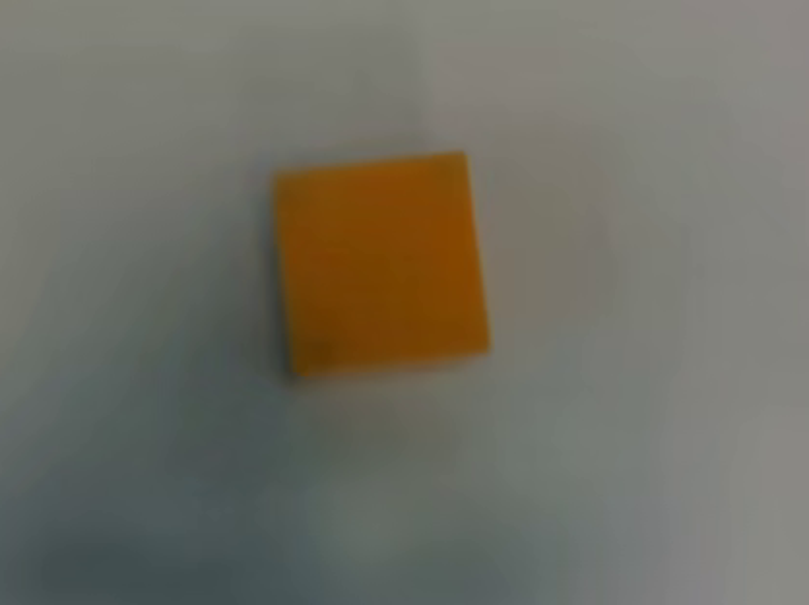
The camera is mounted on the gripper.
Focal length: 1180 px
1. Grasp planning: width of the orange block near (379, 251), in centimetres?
About 4.3 cm.
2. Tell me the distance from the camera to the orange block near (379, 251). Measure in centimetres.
About 25.6 cm.
